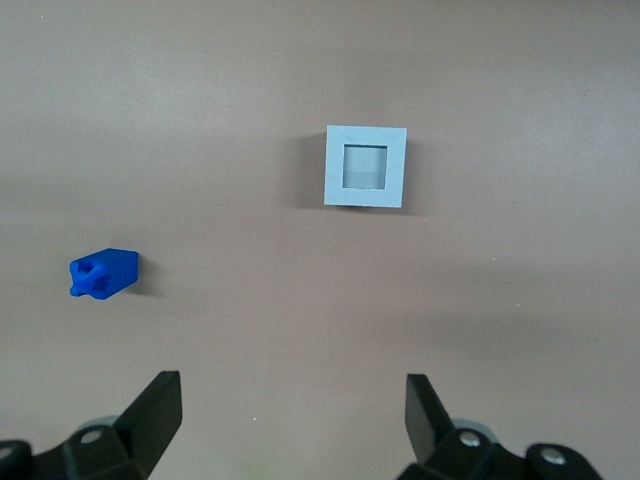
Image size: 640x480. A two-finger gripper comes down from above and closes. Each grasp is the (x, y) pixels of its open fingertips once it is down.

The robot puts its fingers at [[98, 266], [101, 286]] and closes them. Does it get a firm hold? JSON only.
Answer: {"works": false, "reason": "too_narrow"}

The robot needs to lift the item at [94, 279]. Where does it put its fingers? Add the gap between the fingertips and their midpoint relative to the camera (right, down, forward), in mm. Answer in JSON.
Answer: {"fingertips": [[89, 303], [105, 247]], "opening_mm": 82, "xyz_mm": [-295, 46, 496]}

